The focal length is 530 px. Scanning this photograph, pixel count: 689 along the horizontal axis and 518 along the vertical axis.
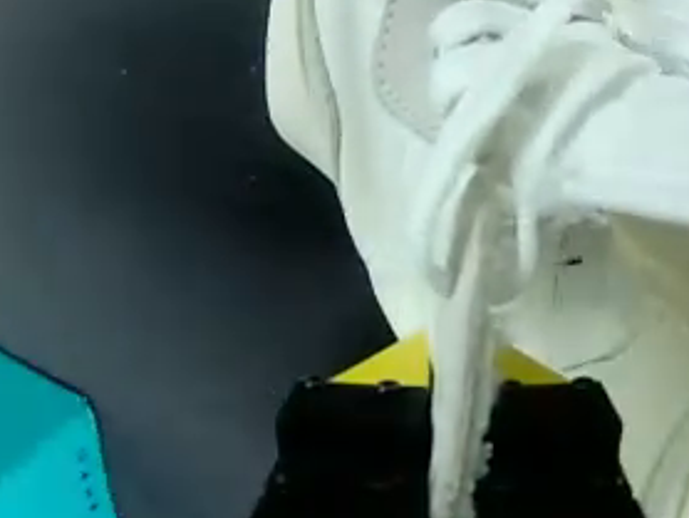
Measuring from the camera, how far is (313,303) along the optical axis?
0.242 metres

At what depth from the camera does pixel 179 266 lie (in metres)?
0.250

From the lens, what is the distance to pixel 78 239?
0.851 ft

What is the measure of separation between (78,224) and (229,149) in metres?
0.102

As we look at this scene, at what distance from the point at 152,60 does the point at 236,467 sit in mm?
217

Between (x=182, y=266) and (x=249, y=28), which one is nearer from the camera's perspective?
(x=249, y=28)

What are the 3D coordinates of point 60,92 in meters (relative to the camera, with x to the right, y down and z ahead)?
(-0.156, -0.078, 0.241)

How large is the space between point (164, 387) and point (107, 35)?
0.605 ft

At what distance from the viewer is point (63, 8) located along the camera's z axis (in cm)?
23.0

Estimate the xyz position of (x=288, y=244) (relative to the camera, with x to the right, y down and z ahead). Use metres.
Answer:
(-0.025, -0.006, 0.237)

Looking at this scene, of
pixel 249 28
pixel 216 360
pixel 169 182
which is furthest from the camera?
pixel 216 360

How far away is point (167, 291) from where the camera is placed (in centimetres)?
25.6

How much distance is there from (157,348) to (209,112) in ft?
0.415

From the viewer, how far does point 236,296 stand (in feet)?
0.815

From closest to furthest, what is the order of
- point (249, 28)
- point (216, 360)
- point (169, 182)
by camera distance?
point (249, 28), point (169, 182), point (216, 360)

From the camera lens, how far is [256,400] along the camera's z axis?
263 mm

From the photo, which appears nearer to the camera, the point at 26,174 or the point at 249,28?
the point at 249,28

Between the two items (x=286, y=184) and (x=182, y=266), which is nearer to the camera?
(x=286, y=184)

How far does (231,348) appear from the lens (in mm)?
257

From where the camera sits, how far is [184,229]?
0.803 ft

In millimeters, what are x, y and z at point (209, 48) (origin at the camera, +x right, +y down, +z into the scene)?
(-65, -92, 221)

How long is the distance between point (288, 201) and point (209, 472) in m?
0.171

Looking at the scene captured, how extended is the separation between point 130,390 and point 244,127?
16.6 centimetres
